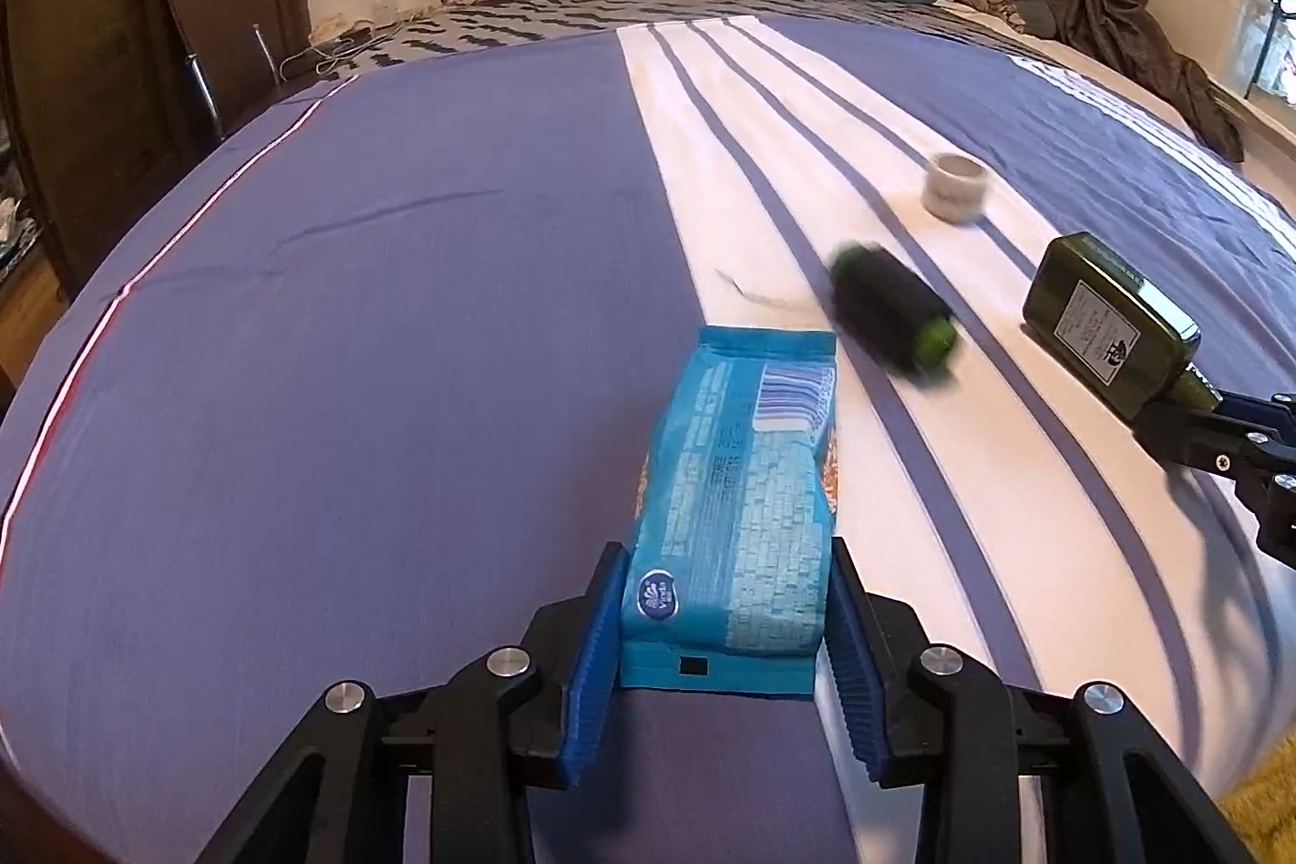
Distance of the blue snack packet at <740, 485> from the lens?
12 centimeters
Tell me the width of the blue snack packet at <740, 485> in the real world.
4 centimeters
